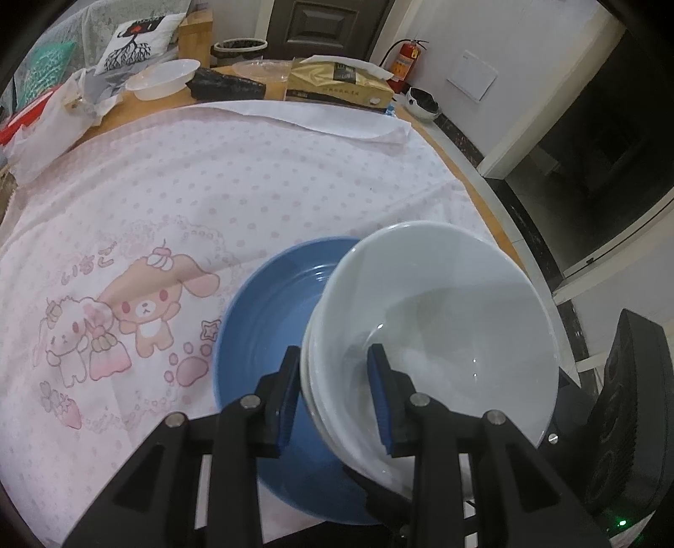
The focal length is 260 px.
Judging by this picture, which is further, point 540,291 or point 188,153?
point 540,291

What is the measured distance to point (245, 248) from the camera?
0.21m

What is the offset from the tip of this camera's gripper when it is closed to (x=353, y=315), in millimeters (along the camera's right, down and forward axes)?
(8, -20, -11)

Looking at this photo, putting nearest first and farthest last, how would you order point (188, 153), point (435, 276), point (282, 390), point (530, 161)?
1. point (282, 390)
2. point (435, 276)
3. point (188, 153)
4. point (530, 161)

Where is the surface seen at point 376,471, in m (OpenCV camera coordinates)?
(0.013, 0.058, 0.064)

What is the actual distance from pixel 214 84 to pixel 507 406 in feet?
1.58

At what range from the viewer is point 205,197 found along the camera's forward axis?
21.9 centimetres

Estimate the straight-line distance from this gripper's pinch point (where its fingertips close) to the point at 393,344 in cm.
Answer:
3.4

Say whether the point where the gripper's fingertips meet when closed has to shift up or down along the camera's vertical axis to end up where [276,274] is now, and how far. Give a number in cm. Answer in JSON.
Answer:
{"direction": "up", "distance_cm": 4.2}

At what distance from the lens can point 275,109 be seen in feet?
0.94

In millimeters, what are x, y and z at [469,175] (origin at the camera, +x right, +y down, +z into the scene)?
(779, -637, 1264)

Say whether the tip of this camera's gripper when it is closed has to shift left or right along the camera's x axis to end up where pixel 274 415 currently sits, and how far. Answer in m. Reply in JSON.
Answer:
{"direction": "left", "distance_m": 0.019}

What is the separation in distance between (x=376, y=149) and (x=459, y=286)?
0.847 feet

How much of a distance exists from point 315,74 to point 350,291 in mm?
344

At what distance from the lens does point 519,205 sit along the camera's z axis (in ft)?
4.37

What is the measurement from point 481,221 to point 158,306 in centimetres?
38.9

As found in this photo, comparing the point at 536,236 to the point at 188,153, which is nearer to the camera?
the point at 188,153

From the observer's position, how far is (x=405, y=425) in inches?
2.72

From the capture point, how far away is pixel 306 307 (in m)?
0.19

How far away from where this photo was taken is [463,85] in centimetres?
112.4

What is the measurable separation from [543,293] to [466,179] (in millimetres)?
1158

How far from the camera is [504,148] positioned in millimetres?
1103

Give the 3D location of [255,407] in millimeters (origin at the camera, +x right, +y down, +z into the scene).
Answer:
(-26, 40, 74)

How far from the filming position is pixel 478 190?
122.8 centimetres

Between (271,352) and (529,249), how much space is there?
1.54 meters

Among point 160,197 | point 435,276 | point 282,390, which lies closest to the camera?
point 282,390

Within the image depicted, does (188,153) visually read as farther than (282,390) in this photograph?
Yes
